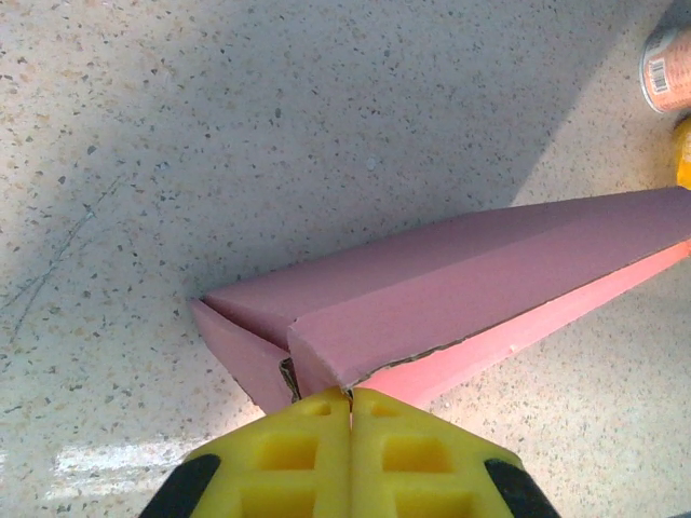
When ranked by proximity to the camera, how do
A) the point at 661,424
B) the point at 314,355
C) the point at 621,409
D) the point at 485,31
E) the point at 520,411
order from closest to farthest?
1. the point at 314,355
2. the point at 485,31
3. the point at 520,411
4. the point at 621,409
5. the point at 661,424

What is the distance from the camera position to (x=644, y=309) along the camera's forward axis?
40.2cm

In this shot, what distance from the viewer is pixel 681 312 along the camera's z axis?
17.00 inches

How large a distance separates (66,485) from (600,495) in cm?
42.5

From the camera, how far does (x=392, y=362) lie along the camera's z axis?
9.0 cm

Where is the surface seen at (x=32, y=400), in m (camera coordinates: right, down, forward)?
(-0.142, 0.065, 0.188)

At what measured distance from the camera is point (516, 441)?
0.329m

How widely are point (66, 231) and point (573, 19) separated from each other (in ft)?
1.296

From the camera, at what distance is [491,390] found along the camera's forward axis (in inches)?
12.40

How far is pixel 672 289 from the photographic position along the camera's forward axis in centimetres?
42.2

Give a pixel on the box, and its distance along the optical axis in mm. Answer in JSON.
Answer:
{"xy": [464, 275], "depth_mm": 121}

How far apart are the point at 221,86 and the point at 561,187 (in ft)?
0.895

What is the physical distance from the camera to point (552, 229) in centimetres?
14.9

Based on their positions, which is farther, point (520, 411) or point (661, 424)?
point (661, 424)

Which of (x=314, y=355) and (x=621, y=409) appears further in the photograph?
(x=621, y=409)

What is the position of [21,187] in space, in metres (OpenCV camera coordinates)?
(-0.143, -0.031, 0.184)

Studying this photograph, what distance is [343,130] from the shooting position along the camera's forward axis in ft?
0.829

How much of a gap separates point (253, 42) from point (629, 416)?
0.452 metres
